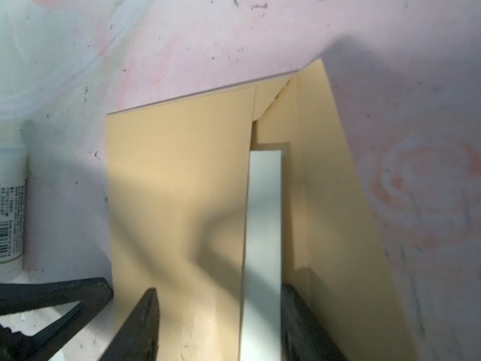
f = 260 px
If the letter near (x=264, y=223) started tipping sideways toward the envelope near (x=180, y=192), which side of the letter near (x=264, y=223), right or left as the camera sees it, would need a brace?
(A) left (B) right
(A)
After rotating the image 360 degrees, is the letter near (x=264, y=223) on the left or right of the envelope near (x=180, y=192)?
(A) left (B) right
(B)
